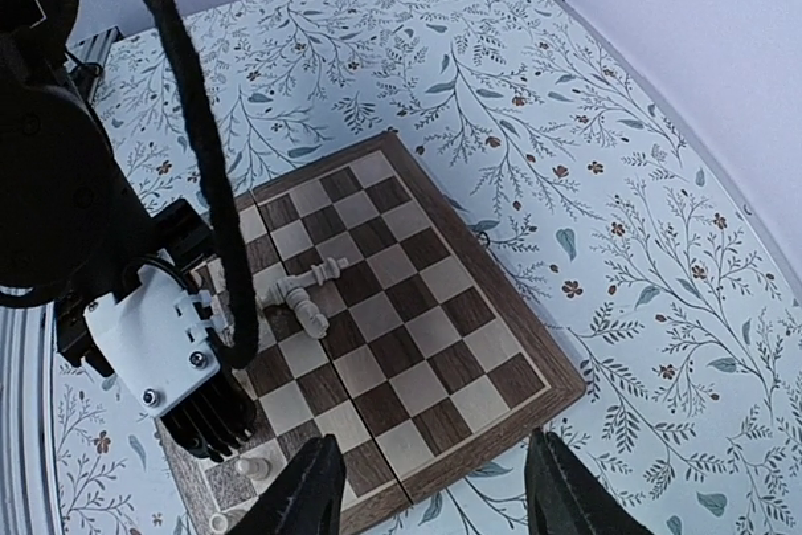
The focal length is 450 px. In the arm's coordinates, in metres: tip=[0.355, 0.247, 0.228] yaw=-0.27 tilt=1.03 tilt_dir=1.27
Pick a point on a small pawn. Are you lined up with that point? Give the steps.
Small pawn: at (254, 469)
Spot straight below the gripper: (422, 480)
Error right in the picture: about -0.110 m
Error up in the picture: about 0.003 m
Picture right, in the arm's axes = (cos(yaw), sin(yaw)) = (cos(-0.27), sin(-0.27)) = (0.964, -0.267)
Picture up, in the arm's axes = (-sin(yaw), cos(yaw)) = (0.267, 0.964)
Move = error right * picture right + error up * picture up = -0.110 * (0.964, -0.267) + 0.003 * (0.267, 0.964) = (-0.105, 0.032) m
New position = tip + move = (0.355, 0.247) + (-0.105, 0.032) = (0.250, 0.279) m
Distance to move = sqrt((-0.105)^2 + 0.032^2) = 0.110 m
Lined up (within 0.02 m)? 0.110 >= 0.02, so no
